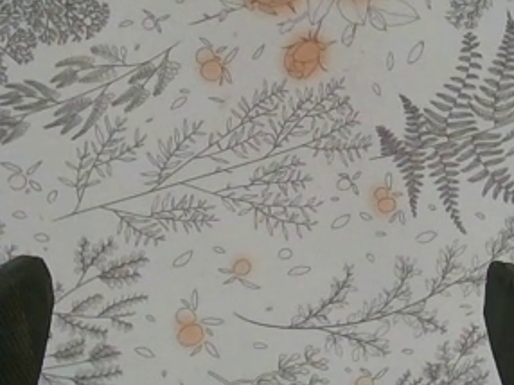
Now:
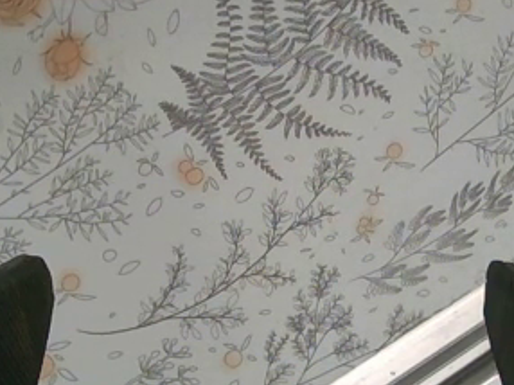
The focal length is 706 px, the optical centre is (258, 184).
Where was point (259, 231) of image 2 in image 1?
[428, 275]
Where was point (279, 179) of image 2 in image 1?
[463, 232]
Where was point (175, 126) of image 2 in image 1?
[384, 153]
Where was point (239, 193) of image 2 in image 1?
[422, 234]
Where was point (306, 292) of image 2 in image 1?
[452, 345]
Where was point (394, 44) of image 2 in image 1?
out of view
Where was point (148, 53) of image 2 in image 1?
[382, 75]
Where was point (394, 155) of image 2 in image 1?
out of view
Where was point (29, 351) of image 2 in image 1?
on the gripper
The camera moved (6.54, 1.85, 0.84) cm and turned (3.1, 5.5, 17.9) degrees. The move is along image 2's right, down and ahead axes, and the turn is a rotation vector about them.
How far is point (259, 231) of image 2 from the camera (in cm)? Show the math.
Same point in image 1: (428, 275)
Lens distortion: small
Corrected for the turn = (428, 275) rotated by (-3.1, -5.5, -17.9) degrees = (385, 266)
Parallax in x = 385 - 259 = 126 px
Pixels from centre = 385 - 258 = 127 px
Depth = (focal length × move right - pixels from centre × move ahead) / parallax = (706 × 6.54 - 127 × 0.84) / 126 = (4617.24 - 106.68) / 126 = 4510.56 / 126 = 35.8 cm
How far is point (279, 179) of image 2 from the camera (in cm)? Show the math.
Same point in image 1: (463, 232)
Lens distortion: small
Corrected for the turn = (463, 232) rotated by (-3.1, -5.5, -17.9) degrees = (403, 215)
Parallax in x = 403 - 279 = 124 px
Pixels from centre = 403 - 258 = 145 px
Depth = (focal length × move right - pixels from centre × move ahead) / parallax = (706 × 6.54 - 145 × 0.84) / 124 = (4617.24 - 121.8) / 124 = 4495.44 / 124 = 36.3 cm
